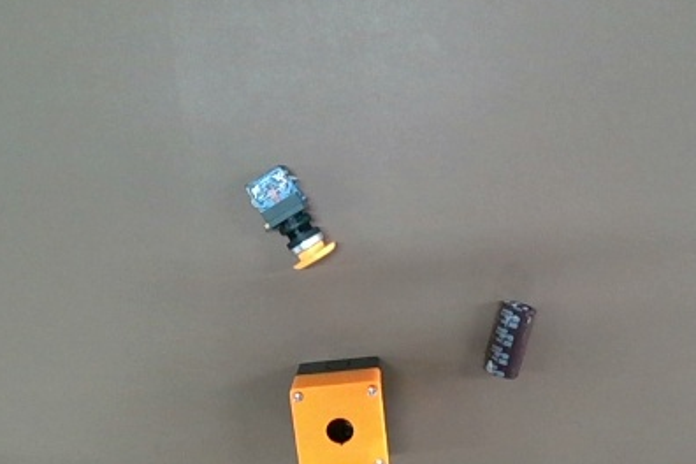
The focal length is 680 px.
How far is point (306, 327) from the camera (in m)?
0.585
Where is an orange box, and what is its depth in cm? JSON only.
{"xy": [336, 396], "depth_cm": 53.5}
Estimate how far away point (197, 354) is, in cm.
58.6
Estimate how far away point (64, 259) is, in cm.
56.5
